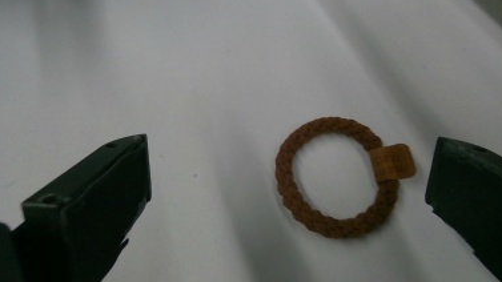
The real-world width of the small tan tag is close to 0.6 inches.
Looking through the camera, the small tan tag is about 4.7 inches away.
